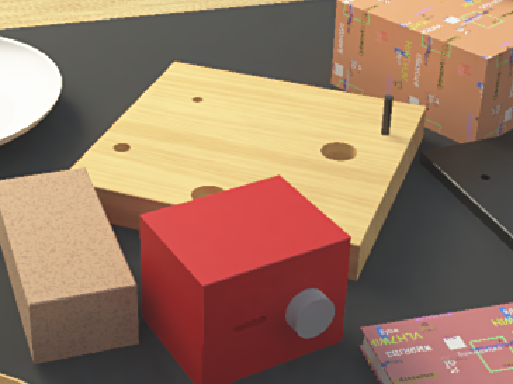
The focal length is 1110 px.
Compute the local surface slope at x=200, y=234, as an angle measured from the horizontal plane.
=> 0 degrees
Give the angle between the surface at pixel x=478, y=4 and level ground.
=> 0 degrees
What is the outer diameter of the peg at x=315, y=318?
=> 0.9 inches
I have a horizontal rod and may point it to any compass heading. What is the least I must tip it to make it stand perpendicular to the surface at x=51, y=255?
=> 90 degrees
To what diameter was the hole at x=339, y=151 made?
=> 0.9 inches
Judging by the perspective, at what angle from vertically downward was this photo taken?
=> 58 degrees
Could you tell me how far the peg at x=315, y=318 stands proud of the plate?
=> 0.4 inches
